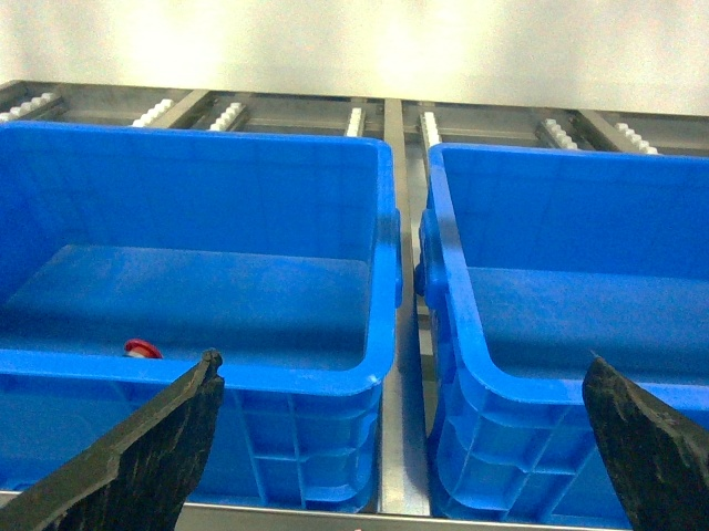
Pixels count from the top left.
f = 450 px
The range from the camera to the spot at pixel (674, 308) is 52.1 centimetres.
The camera sees the spot at pixel (475, 445) at a depth of 27.2 centimetres.
In camera coordinates, the spot at pixel (356, 415) has a depth of 24.2 centimetres.
